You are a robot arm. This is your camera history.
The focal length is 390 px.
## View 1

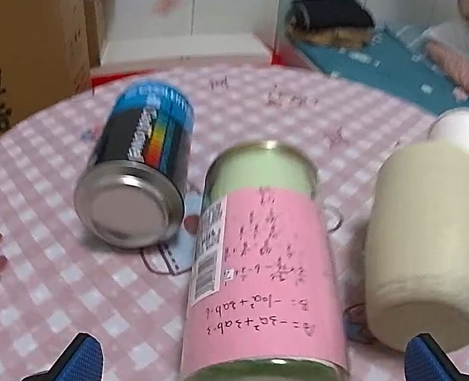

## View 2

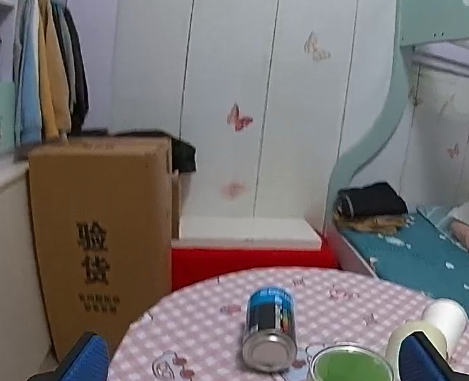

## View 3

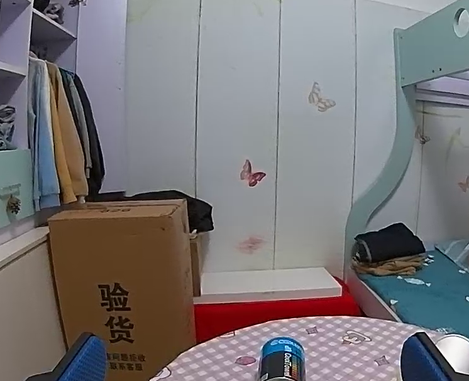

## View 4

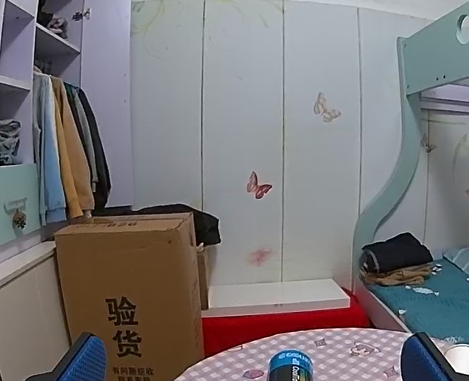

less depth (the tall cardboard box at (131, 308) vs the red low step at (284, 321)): the tall cardboard box
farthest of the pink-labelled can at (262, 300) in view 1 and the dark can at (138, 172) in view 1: the dark can
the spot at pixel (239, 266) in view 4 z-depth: 192.1 centimetres
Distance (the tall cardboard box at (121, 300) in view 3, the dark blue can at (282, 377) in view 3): 90.2 centimetres
